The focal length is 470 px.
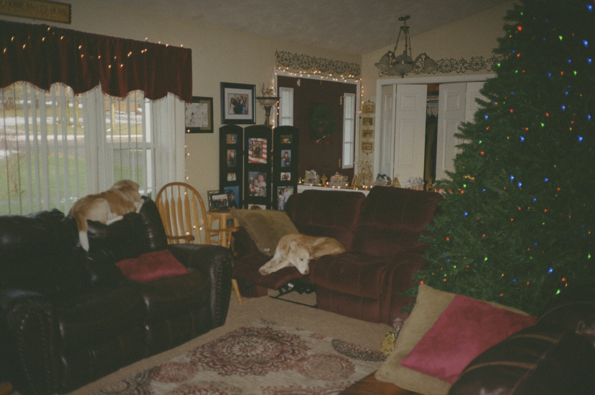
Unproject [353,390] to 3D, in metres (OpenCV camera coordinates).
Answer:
(0.22, 0.77, 1.84)

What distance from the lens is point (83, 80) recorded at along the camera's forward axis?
3824 mm

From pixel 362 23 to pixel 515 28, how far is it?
13.9 feet

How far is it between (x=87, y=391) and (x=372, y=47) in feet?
20.1

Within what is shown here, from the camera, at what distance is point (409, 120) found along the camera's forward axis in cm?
710

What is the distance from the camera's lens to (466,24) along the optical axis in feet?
21.8

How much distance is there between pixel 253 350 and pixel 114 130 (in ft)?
8.23

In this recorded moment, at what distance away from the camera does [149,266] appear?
3279mm

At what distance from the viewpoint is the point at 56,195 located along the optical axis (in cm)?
400

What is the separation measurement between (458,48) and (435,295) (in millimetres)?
5564

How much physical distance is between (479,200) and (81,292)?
2455mm

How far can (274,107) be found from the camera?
5.96m

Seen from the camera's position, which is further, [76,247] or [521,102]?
[76,247]

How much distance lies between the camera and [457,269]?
7.32ft

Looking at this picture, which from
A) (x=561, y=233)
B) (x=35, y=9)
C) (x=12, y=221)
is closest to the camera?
(x=561, y=233)

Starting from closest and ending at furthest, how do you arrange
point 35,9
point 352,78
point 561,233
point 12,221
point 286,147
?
point 561,233 → point 12,221 → point 35,9 → point 286,147 → point 352,78

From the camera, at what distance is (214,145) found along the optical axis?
17.2ft

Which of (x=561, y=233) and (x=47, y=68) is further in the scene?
(x=47, y=68)

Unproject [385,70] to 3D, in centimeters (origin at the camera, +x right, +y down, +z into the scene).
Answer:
(108, -156, 570)

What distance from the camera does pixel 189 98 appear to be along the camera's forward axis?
473cm

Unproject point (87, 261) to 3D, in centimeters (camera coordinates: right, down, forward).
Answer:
(-145, 44, 320)

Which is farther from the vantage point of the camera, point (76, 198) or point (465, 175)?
point (76, 198)

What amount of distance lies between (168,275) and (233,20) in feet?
9.97
